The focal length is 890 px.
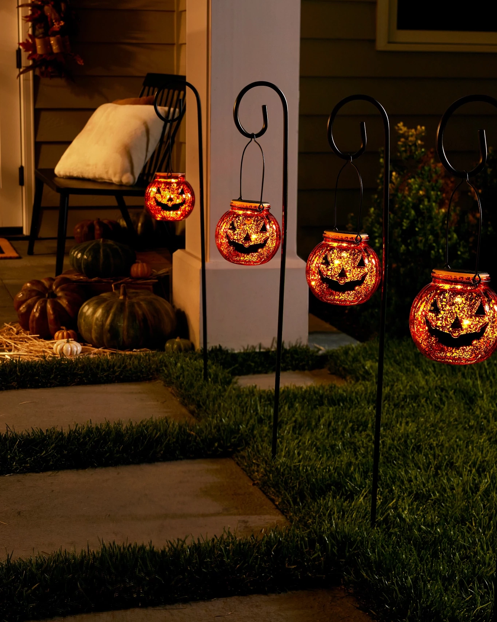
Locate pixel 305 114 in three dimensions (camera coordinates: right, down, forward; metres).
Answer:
(0.32, -1.11, 4.98)

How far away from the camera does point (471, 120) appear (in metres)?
5.22

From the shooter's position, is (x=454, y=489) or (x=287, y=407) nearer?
(x=454, y=489)

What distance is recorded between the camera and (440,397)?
2.95m

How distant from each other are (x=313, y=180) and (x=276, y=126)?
164 centimetres

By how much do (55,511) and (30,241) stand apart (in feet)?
11.3

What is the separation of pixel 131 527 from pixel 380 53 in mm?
3697

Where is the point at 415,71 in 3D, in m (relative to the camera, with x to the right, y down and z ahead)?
(0.96, -1.38, 5.08)

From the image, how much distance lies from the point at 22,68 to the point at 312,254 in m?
4.08

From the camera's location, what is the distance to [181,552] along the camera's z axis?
1.87 m

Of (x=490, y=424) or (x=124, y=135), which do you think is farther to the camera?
(x=124, y=135)

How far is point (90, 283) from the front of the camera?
3.89 metres

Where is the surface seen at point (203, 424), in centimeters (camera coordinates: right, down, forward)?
(-13, 34, 264)

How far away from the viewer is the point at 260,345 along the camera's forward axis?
3.51 m

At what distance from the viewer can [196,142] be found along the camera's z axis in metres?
3.58

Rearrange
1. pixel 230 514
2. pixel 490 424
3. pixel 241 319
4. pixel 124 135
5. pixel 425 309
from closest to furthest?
pixel 425 309 → pixel 230 514 → pixel 490 424 → pixel 241 319 → pixel 124 135

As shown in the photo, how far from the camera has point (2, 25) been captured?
567 cm

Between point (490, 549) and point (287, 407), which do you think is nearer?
point (490, 549)

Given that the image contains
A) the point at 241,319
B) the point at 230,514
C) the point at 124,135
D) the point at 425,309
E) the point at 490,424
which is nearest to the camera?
the point at 425,309

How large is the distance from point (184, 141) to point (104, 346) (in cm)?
272

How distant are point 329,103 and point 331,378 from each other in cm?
221

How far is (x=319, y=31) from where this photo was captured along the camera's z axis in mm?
4928

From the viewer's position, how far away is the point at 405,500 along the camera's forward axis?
2143mm
